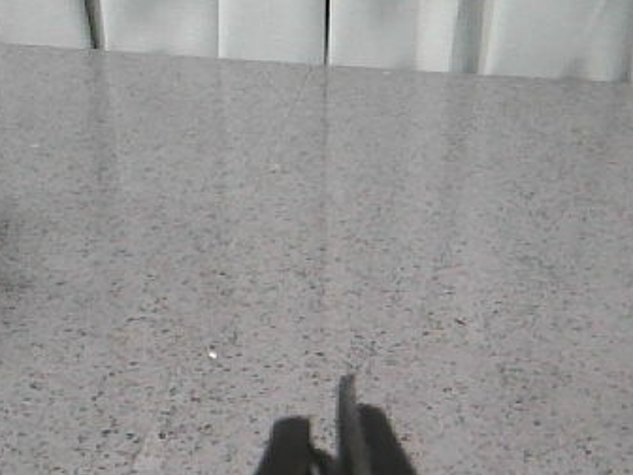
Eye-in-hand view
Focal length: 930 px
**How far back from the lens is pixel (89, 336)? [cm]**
42.8 cm

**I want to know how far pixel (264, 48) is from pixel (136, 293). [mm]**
366 mm

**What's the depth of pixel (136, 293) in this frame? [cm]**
46.0 cm

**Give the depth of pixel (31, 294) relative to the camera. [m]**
0.457 m

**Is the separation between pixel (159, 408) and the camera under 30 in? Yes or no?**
yes

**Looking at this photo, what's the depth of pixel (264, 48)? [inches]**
30.4 in

